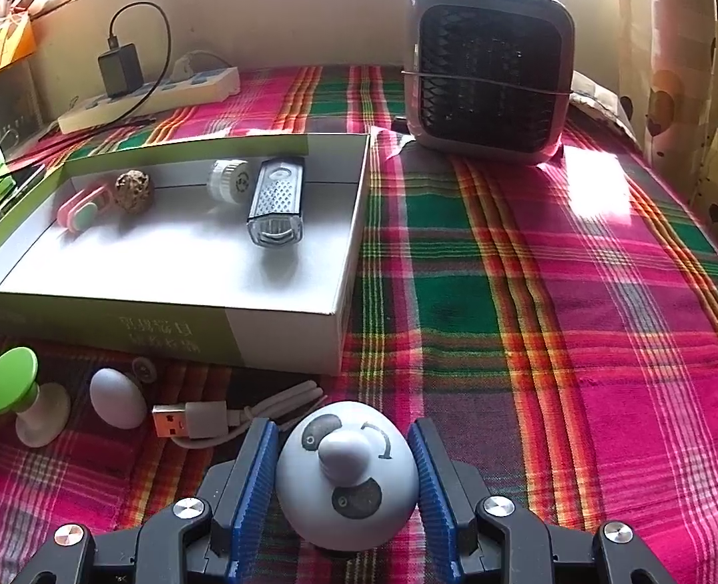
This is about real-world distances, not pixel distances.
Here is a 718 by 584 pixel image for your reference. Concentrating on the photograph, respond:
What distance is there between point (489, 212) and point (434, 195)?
0.036 m

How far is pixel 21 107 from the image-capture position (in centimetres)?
43.3

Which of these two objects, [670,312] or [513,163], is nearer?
[670,312]

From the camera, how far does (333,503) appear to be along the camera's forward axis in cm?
9.4

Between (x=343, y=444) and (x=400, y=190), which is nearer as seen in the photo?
(x=343, y=444)

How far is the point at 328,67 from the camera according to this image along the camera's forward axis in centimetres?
49.6

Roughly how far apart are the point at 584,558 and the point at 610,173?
32.1 cm

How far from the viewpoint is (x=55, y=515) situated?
0.106 meters

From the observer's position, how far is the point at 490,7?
0.204 metres

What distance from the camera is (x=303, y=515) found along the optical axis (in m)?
0.095

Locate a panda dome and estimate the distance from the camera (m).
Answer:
[348,479], 0.094 m

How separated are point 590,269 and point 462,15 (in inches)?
6.85

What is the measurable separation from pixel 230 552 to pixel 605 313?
0.189m

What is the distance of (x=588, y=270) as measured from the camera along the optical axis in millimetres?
199

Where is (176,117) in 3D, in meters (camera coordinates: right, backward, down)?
(-0.194, -0.387, -0.194)

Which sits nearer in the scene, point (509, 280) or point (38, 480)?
point (38, 480)

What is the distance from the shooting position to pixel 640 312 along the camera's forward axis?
6.98 inches

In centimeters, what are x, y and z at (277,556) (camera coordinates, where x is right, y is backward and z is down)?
(-2.5, -10.6, 8.1)
